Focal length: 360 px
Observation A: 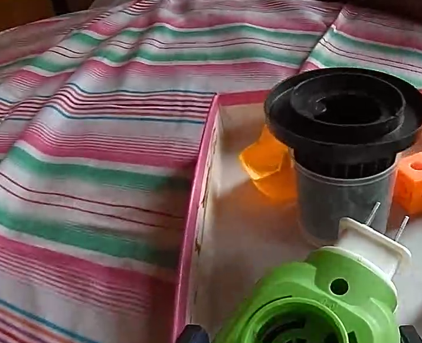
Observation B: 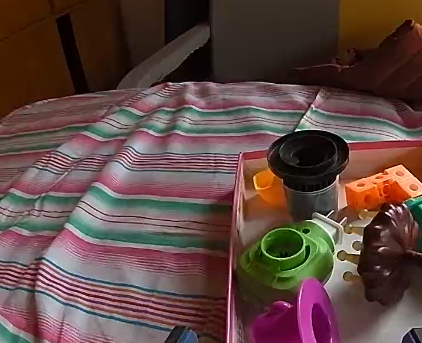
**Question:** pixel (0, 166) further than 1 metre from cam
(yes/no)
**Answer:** no

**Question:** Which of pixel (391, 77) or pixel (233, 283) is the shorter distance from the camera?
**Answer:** pixel (233, 283)

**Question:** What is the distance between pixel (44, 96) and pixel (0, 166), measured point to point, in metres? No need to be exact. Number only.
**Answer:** 0.61

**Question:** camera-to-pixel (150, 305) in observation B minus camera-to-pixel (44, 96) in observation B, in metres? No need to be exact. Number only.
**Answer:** -0.82

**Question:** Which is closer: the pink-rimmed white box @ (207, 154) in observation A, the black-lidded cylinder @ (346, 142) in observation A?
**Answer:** black-lidded cylinder

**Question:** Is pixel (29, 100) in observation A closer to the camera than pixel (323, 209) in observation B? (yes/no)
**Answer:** no

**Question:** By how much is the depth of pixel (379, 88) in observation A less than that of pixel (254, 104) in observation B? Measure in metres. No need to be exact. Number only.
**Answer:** 0.35

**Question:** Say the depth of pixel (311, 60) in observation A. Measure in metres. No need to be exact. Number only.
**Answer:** 0.25

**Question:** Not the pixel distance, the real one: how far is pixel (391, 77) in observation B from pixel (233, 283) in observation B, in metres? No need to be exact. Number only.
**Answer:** 0.35

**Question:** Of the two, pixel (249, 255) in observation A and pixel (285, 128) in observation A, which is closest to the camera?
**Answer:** pixel (285, 128) in observation A

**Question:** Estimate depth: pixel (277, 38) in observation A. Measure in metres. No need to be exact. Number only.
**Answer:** 0.29

